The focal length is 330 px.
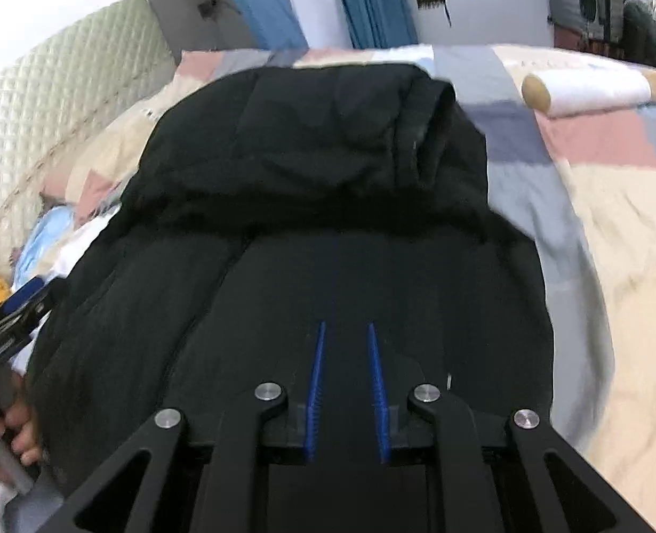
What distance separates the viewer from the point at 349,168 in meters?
0.264

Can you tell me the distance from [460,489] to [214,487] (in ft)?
0.147

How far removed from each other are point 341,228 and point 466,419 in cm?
24.6

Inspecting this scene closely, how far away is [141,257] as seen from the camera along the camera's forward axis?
371 mm

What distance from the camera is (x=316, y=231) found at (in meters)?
0.307

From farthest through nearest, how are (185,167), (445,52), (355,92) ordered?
(445,52) → (185,167) → (355,92)

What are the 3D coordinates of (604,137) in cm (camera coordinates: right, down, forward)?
(41.5, -18.8, 33.4)

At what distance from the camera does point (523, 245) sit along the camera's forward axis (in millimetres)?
216

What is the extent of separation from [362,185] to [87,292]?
38.0 centimetres

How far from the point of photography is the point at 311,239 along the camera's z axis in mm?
302

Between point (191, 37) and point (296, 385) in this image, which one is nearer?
point (296, 385)

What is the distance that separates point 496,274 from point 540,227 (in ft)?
0.368

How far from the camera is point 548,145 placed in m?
0.346

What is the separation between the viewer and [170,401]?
220 mm

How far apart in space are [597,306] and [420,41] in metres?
2.281

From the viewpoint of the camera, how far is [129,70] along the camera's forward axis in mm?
889

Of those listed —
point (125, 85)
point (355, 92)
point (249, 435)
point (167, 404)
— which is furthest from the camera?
point (125, 85)

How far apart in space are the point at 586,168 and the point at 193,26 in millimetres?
1624

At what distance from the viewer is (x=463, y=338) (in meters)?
0.204

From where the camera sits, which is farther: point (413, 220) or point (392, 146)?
point (413, 220)

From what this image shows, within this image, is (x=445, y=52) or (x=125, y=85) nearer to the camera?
(x=445, y=52)

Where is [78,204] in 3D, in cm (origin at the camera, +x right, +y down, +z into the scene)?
(-62.8, -14.2, 63.6)

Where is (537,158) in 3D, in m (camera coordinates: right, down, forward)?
(0.269, -0.137, 0.344)
